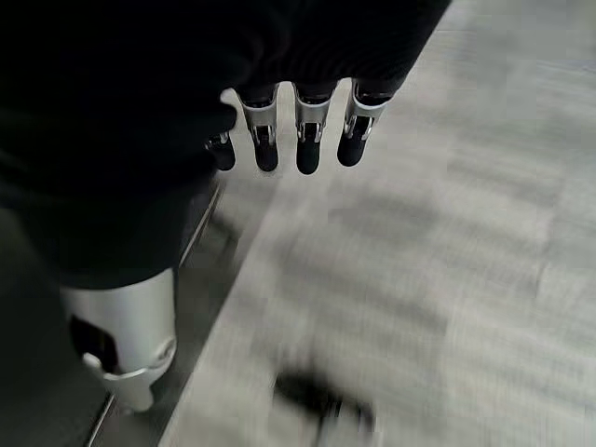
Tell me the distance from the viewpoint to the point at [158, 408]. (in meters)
0.597 meters

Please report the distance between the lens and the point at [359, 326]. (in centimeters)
58.2 centimeters

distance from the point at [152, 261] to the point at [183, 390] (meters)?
0.638 meters

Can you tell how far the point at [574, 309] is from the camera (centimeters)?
53.7 centimeters

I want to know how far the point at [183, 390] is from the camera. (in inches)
23.6 inches

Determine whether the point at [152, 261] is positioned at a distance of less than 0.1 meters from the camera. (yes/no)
Yes

